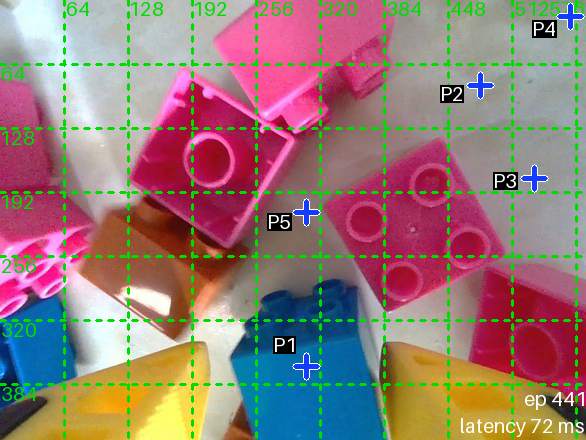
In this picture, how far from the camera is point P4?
The depth is 3.5 inches.
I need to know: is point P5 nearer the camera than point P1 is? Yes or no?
no
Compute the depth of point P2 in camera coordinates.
Roughly 3.7 inches from the viewpoint.
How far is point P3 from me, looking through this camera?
3.8 inches, roughly.
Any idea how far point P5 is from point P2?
Close to 2.3 inches.
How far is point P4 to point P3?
Best guess: 1.6 inches.
